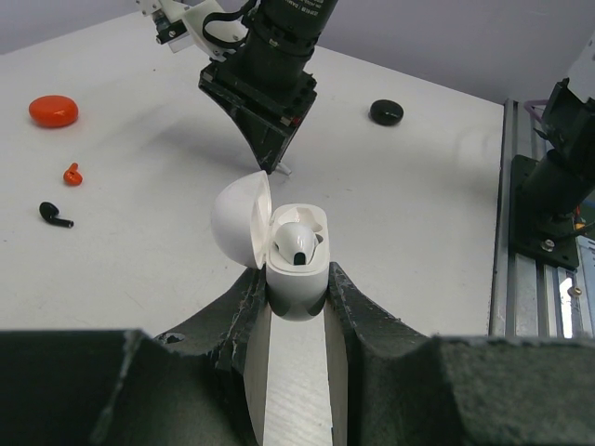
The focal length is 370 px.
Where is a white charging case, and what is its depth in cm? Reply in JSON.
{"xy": [296, 274], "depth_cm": 10.9}
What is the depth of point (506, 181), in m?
0.48
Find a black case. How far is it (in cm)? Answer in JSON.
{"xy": [386, 112], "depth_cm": 52.0}
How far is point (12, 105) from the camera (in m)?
0.44
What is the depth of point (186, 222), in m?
0.35
